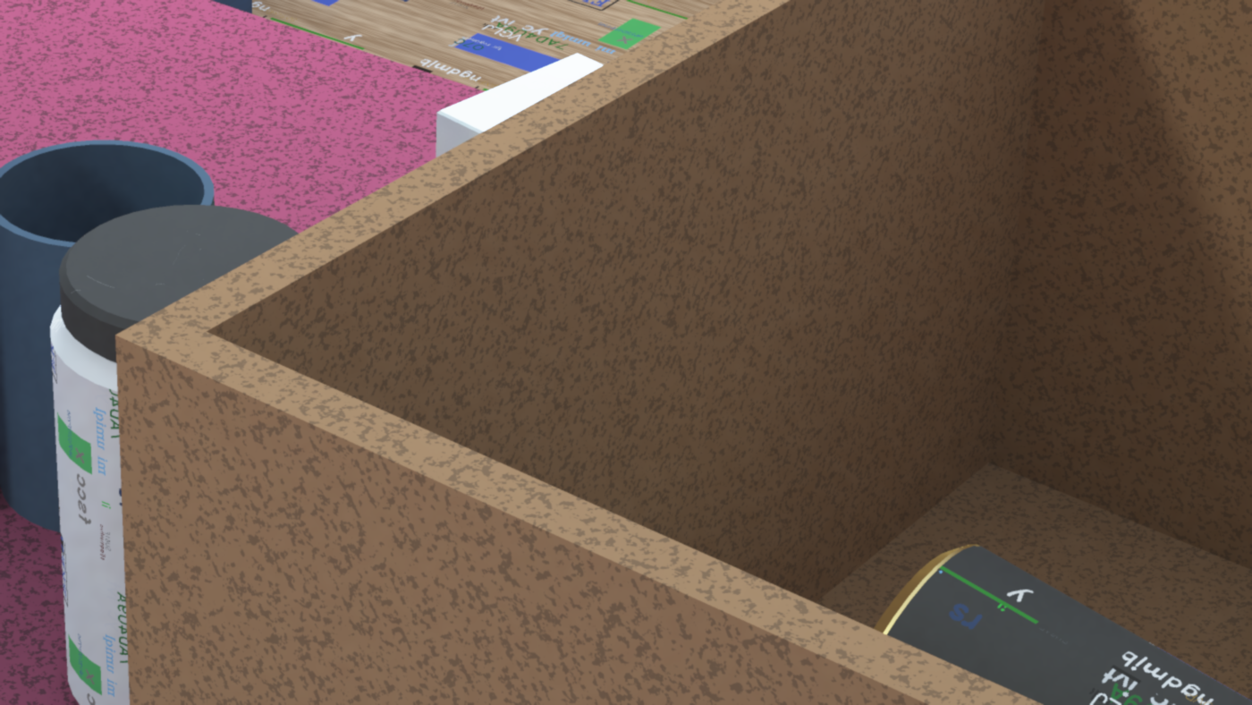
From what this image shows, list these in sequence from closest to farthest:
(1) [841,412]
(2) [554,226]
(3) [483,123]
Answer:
(2) [554,226] < (1) [841,412] < (3) [483,123]

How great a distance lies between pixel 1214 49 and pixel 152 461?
392mm

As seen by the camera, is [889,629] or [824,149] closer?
[889,629]

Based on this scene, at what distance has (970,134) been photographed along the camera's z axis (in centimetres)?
98.6

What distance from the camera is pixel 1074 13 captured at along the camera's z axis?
3.257 ft

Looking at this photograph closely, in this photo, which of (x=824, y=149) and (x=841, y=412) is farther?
(x=841, y=412)

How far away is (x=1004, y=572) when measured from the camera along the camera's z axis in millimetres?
843

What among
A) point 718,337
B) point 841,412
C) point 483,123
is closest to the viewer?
point 718,337

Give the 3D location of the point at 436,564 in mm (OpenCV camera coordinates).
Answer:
(-39, 43, 672)

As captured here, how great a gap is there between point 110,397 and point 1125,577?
13.21 inches

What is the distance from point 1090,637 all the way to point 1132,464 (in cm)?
22.9

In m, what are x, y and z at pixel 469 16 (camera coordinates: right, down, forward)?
(-0.138, -0.296, 2.899)

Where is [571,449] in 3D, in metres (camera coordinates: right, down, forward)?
(-0.014, 0.025, 0.854)

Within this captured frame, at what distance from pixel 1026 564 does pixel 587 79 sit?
0.932 feet

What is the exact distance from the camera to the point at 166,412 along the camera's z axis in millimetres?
705

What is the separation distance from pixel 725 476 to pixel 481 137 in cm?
17.6

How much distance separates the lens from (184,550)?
0.72 meters

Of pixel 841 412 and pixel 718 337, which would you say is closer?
pixel 718 337

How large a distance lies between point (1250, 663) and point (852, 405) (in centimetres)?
14.4

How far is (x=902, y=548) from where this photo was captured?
1037 mm

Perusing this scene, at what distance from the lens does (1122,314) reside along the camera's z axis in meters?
1.03

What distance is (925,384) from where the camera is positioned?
1.02 meters

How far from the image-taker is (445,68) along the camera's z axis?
280.8 cm
